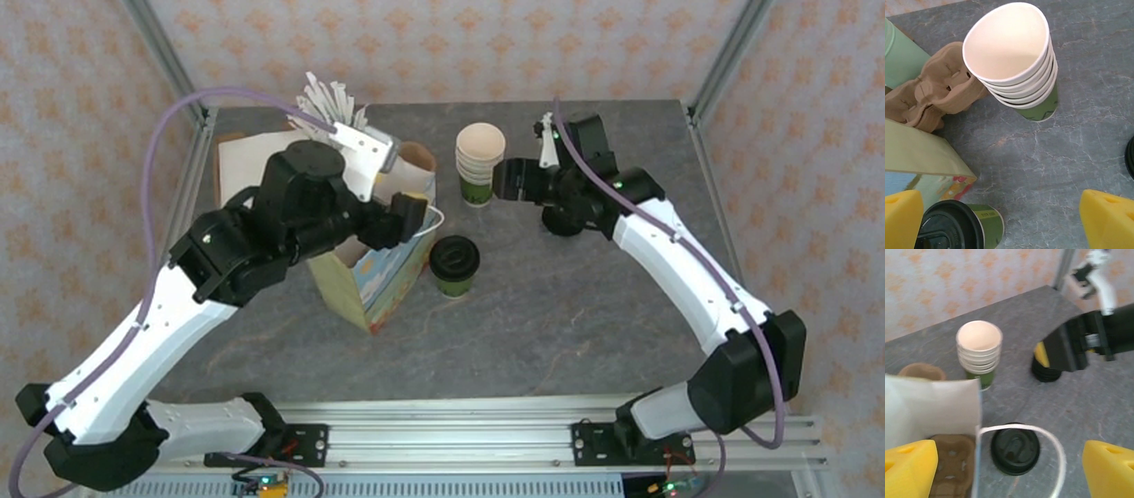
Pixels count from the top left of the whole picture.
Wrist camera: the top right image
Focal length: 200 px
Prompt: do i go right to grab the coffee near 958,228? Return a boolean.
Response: false

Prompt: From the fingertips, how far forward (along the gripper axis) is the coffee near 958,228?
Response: Something like 7.2 centimetres.

